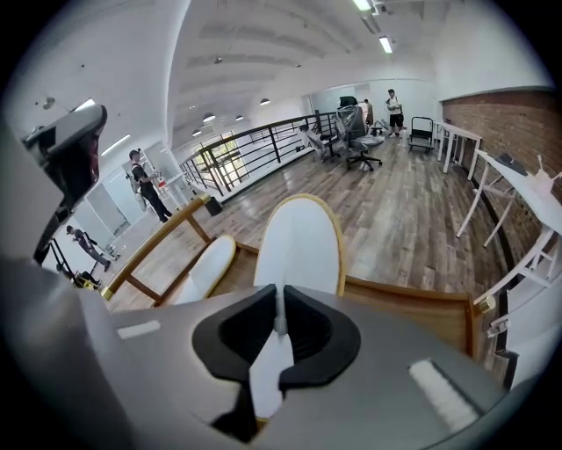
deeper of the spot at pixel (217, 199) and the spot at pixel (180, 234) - the spot at pixel (217, 199)
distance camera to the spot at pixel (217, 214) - 2.05 m
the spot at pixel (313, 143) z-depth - 2.43 m
